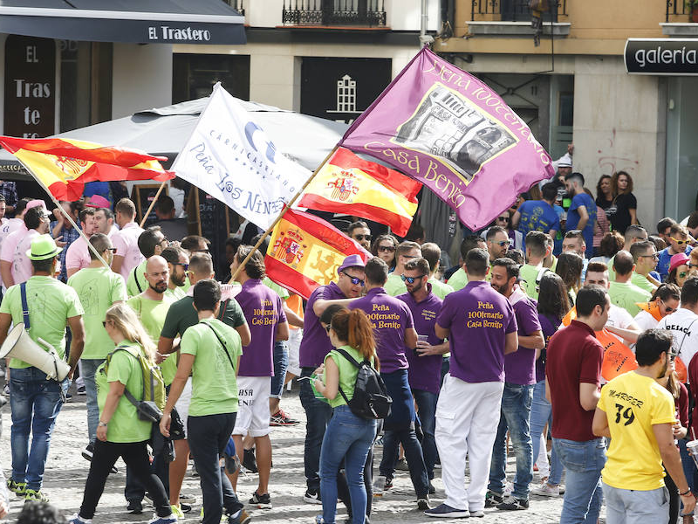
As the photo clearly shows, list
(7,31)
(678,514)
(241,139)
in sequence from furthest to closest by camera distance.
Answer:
(7,31)
(241,139)
(678,514)

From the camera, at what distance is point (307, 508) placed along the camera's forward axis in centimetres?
1742

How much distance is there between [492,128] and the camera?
56.1 ft

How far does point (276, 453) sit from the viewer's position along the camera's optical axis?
2076 cm

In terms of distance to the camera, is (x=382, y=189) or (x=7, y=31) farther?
(x=7, y=31)

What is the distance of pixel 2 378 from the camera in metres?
25.7

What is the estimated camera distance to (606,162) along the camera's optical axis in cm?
4682

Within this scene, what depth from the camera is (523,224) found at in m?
32.1

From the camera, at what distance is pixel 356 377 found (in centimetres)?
1539

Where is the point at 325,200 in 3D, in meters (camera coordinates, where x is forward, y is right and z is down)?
(18.67, -0.18, -0.48)

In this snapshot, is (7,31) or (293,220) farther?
(7,31)

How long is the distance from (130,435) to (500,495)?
3760mm

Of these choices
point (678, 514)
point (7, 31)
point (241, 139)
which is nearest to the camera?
point (678, 514)

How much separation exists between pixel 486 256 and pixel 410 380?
1.84m

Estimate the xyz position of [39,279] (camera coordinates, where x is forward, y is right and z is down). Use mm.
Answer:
(17126, -2224, 129)

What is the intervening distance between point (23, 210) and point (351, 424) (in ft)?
37.3

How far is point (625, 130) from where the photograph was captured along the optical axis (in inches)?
1838

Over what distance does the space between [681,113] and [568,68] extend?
10.2ft

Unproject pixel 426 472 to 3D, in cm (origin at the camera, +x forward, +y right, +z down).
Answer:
(1772, 57, 157)

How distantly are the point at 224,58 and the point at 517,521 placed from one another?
42625 millimetres

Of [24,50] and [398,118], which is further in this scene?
[24,50]

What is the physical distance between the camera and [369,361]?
1559cm

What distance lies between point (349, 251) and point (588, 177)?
2943 cm
